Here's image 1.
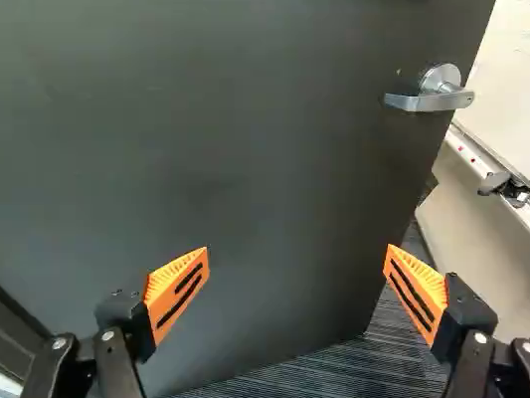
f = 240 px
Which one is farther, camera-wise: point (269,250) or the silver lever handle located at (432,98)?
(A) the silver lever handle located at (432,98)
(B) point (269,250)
(B) point (269,250)
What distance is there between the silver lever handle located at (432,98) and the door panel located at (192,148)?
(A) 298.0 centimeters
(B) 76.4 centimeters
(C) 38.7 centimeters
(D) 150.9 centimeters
(C) 38.7 centimeters
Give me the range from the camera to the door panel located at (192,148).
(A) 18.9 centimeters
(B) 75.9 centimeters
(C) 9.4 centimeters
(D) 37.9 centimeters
(D) 37.9 centimeters
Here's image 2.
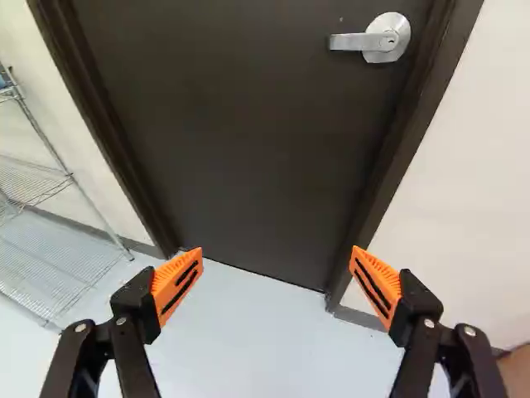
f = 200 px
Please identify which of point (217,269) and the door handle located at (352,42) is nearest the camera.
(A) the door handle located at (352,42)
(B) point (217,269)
(A) the door handle located at (352,42)
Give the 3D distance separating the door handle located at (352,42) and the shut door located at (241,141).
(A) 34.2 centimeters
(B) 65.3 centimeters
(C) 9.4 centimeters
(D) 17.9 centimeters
(A) 34.2 centimeters
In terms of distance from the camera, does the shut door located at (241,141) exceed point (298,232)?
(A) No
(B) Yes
(A) No
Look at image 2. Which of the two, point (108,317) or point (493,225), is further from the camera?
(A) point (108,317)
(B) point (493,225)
(A) point (108,317)
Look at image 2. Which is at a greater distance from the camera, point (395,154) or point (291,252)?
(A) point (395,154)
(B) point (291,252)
(B) point (291,252)
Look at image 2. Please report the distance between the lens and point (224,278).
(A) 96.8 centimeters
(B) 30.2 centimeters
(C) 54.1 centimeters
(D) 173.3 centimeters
(A) 96.8 centimeters
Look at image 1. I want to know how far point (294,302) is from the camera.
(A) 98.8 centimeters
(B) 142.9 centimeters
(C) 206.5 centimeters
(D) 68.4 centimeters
(D) 68.4 centimeters
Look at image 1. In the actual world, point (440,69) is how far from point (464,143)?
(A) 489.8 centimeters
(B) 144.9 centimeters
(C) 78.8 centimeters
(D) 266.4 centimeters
(C) 78.8 centimeters
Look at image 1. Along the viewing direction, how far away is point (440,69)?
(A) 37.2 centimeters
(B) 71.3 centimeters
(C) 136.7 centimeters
(A) 37.2 centimeters
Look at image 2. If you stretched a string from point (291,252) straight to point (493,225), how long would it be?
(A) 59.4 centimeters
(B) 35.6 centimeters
(A) 59.4 centimeters
